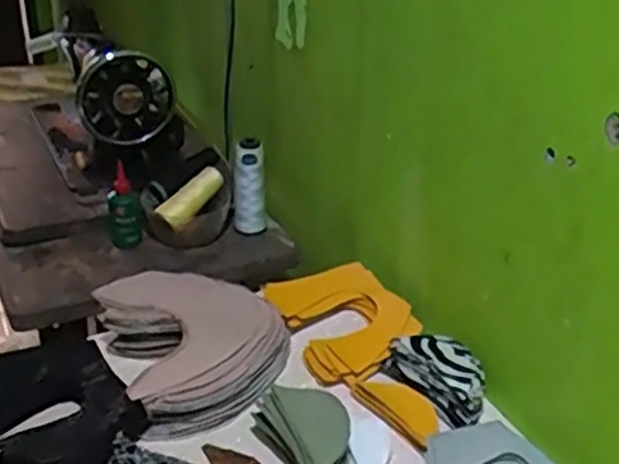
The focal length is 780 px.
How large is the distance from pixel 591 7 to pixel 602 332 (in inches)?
10.54

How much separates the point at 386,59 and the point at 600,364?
1.319ft

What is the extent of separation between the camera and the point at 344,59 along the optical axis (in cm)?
97.4

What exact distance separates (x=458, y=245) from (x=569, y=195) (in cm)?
16.9

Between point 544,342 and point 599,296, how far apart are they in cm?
9.3

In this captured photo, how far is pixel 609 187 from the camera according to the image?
23.99 inches

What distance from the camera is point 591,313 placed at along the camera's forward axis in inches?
26.00

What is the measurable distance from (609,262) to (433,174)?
0.796ft

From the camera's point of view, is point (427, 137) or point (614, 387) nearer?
point (614, 387)

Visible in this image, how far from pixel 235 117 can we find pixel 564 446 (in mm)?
711

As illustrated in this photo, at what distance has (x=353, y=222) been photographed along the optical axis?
991mm

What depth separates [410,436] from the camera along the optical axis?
2.446 ft

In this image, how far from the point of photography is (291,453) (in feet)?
2.298

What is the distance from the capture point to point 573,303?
67.2cm

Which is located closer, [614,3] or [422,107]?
[614,3]

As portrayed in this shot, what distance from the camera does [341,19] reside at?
3.137ft

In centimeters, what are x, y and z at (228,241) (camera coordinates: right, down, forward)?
(-11.3, 1.3, 108.5)

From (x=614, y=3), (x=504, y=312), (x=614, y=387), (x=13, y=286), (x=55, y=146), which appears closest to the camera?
(x=614, y=3)

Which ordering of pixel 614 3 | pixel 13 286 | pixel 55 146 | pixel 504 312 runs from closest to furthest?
pixel 614 3 → pixel 504 312 → pixel 13 286 → pixel 55 146

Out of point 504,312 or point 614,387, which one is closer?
point 614,387

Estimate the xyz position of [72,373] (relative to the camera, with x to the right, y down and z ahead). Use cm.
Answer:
(-24.3, 14.5, 79.6)

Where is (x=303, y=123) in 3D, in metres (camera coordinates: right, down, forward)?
(-0.009, -0.155, 1.109)

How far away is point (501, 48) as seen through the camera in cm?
69.1
